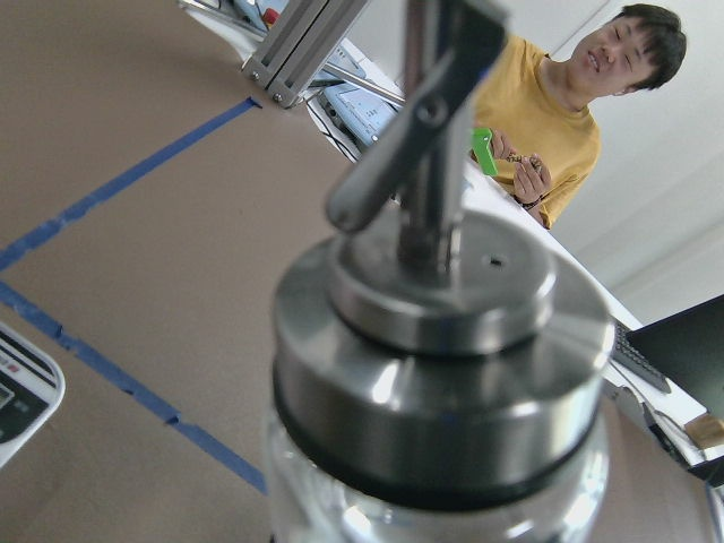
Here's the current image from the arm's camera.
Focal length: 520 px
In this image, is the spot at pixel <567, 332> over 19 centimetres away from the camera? no
